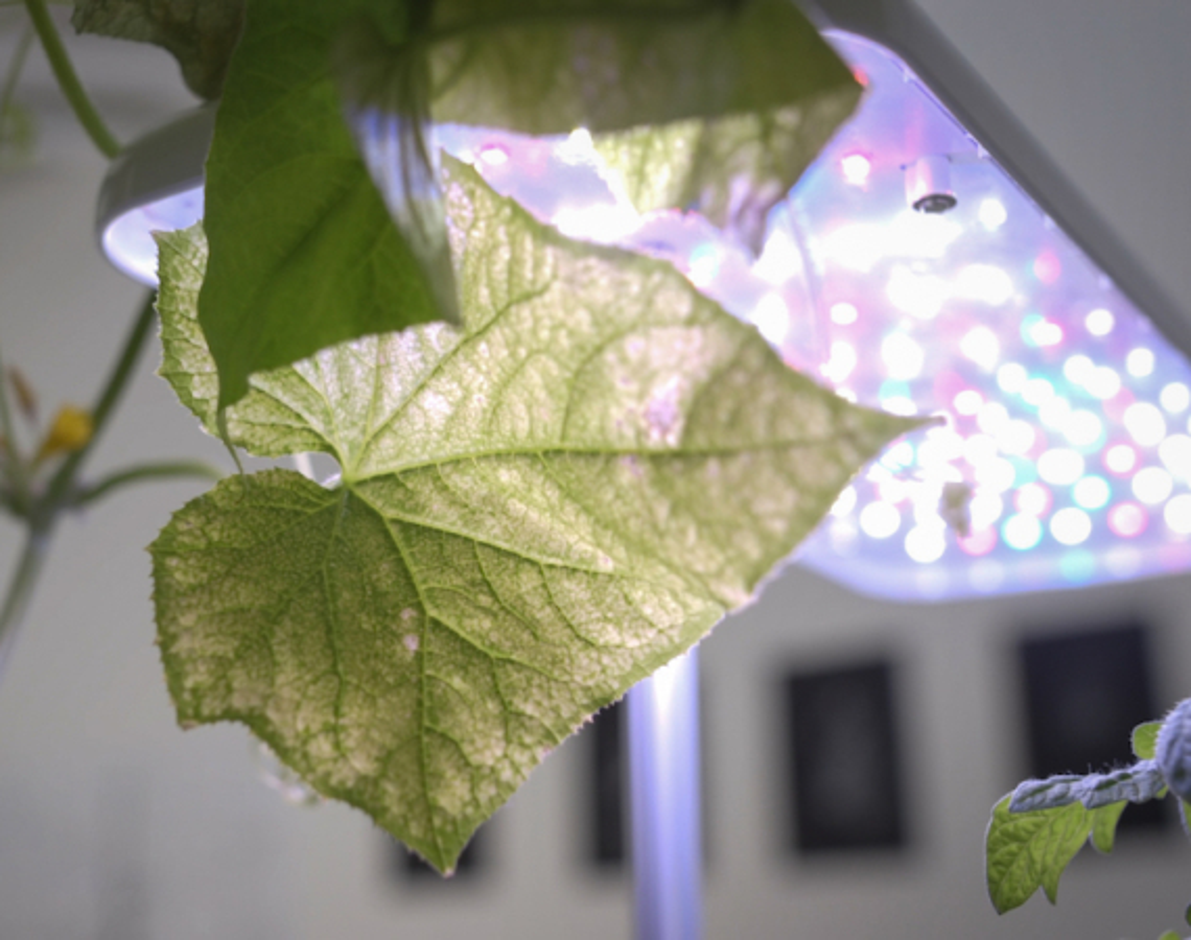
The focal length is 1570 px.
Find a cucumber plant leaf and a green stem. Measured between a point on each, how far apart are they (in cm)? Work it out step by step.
Cucumber plant leaf: at (483, 519), depth ≈ 23.7 cm
Green stem: at (101, 410), depth ≈ 40.6 cm
Gap across the image ≈ 11.3 cm
Depth gap = 40.6 - 23.7 = 16.9 cm
Straight-line distance = √(gap across the image² + depth gap²) = √(11.3² + 16.9²) = 20.3 cm
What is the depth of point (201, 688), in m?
0.236
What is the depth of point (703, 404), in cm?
21.6
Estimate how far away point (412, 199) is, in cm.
21.1
